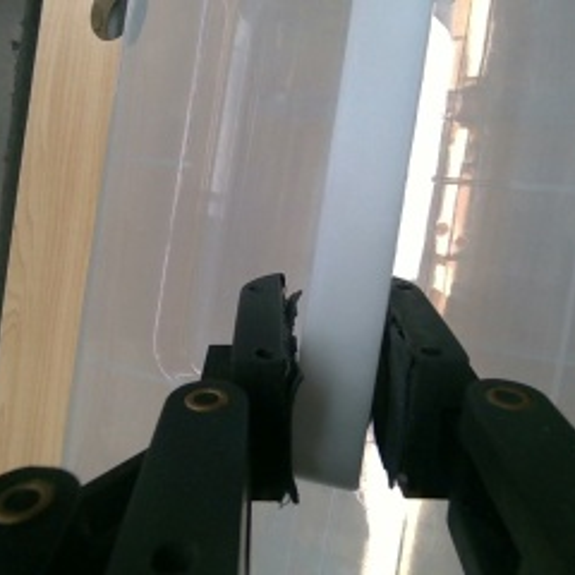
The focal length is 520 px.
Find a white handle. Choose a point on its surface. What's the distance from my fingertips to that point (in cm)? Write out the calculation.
Where the fingertips would meet: pixel (315, 320), depth ≈ 11.4 cm
White handle: pixel (362, 228), depth ≈ 8.9 cm
Forward = object depth − fingertip depth = 8.9 − 11.4 = -2.5 cm
Right of the fingertips ≈ 0.6 cm
Down from the fingertips ≈ -1.7 cm
Straight-line distance = √(forward² + right² + down²) = √((-2.5)² + 0.6² + (-1.7)²) = 3.1 cm
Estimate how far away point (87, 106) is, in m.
0.417
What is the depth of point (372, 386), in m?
0.089
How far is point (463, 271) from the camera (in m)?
0.283
